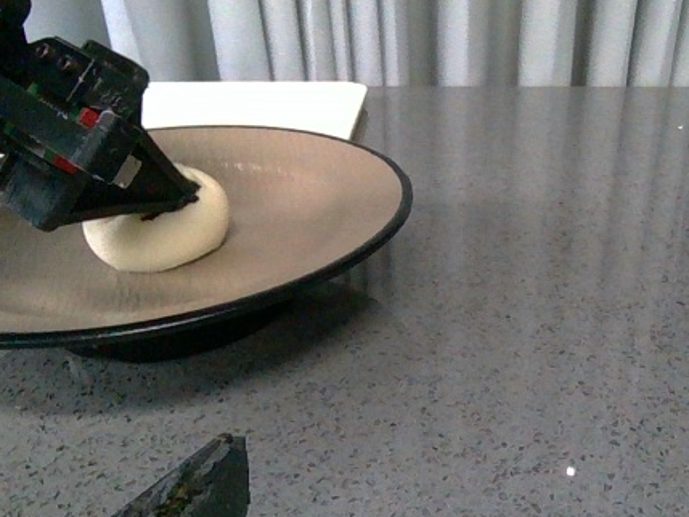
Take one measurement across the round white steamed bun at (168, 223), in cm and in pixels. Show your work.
Real size ≈ 6.3 cm
Edge pixels: (106, 262), (223, 191)
Apparent size = √((223 − 106)² + (262 − 191)²) = 137 px
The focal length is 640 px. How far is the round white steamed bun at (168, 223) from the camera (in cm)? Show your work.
Distance = focal length × real size / apparent size = 640 × 6.3 / 137 = 29.4 cm
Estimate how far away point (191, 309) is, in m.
0.207
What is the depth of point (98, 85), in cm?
22.8
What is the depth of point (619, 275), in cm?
32.3
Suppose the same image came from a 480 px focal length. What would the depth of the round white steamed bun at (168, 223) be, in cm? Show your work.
Distance = focal length × real size / apparent size = 480 × 6.3 / 137 = 22.1 cm
